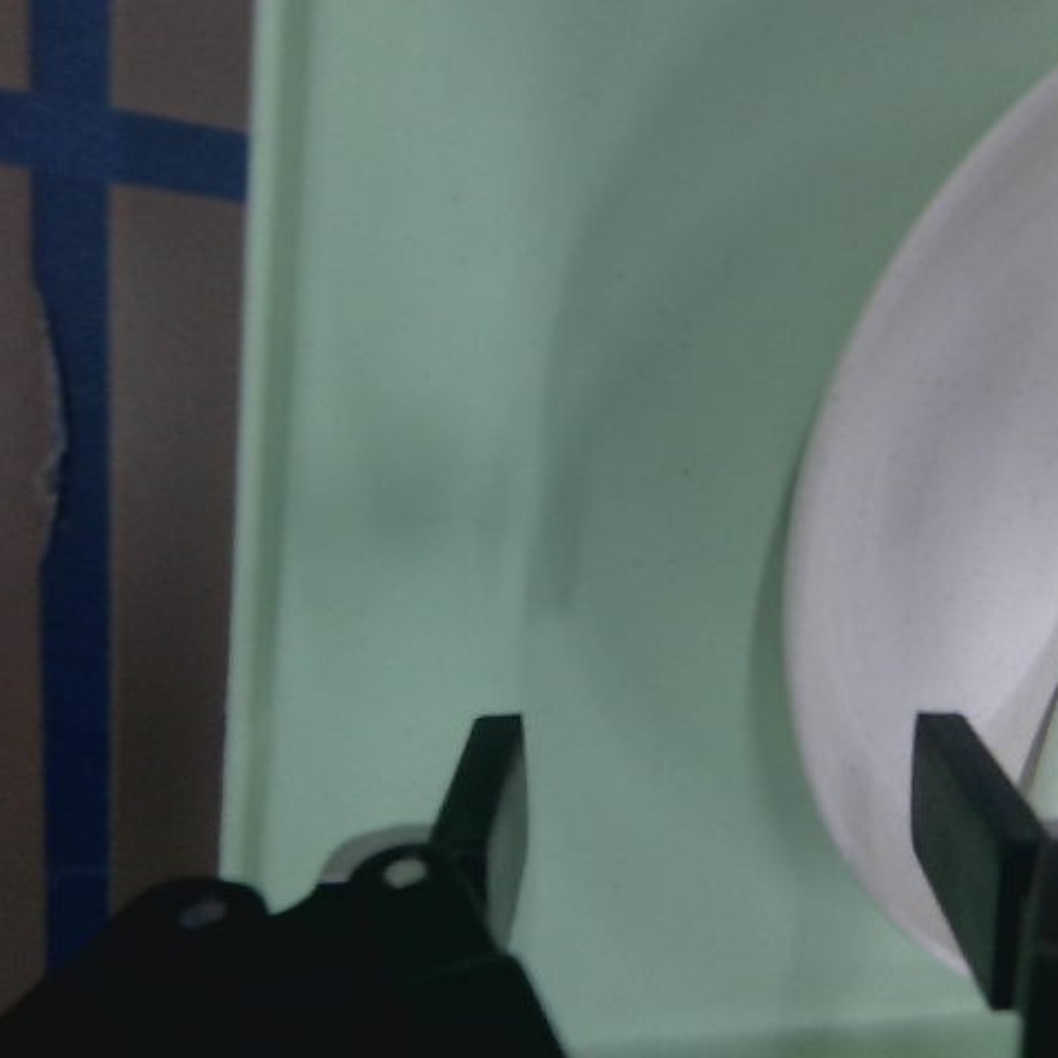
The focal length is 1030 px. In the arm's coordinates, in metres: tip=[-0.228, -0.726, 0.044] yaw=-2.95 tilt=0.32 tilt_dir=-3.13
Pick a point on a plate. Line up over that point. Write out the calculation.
Plate: at (977, 430)
Spot straight below the gripper: (642, 674)
Offset right in the image ≈ 0.067 m
Offset up in the image ≈ 0.043 m
Image right, in the arm's axes = (cos(yaw), sin(yaw)) = (cos(-2.95), sin(-2.95)) = (-0.982, -0.190)
Image up, in the arm's axes = (-sin(yaw), cos(yaw)) = (0.190, -0.982)
Move = offset right × image right + offset up × image up = 0.067 × (-0.982, -0.190) + 0.043 × (0.190, -0.982) = (-0.058, -0.055) m
Goal = tip + move = (-0.228, -0.726) + (-0.058, -0.055) = (-0.286, -0.781) m
Length of the move = √((-0.058)² + (-0.055)²) = 0.080 m
Lined up before the move (within 0.02 m)? 0.080 ≥ 0.02, so no
